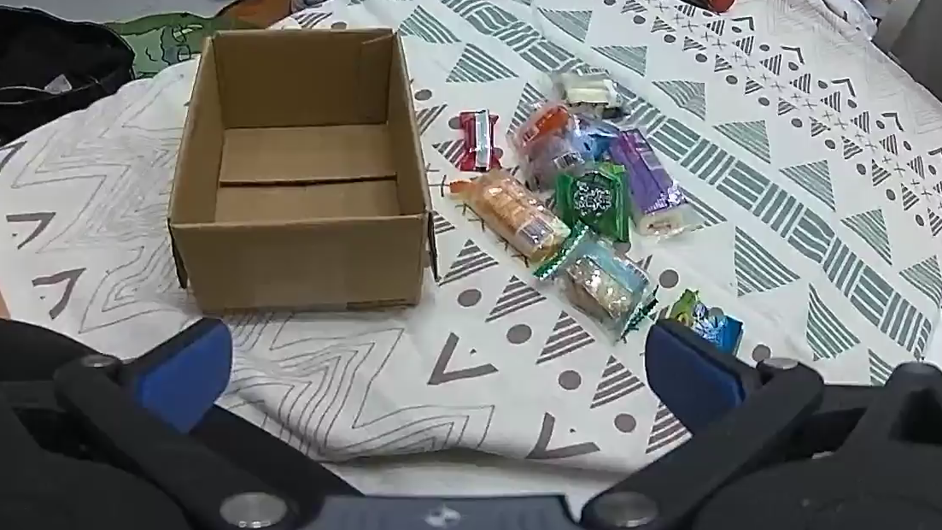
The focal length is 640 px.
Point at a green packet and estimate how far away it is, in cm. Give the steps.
Location: (588, 197)
Opposite edges: (554, 202), (628, 202)
Size in pixels = 628 - 554 = 74 px
Real size ≈ 5.6 cm
Depth = focal length · real size / size in pixels = 640 · 5.6 / 74 = 48.4 cm
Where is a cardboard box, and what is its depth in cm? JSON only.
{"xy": [299, 200], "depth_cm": 46.4}
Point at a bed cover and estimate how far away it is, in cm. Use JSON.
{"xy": [839, 192], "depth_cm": 53.8}
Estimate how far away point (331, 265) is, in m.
0.359
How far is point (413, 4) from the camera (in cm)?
67.6
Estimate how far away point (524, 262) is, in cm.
44.6
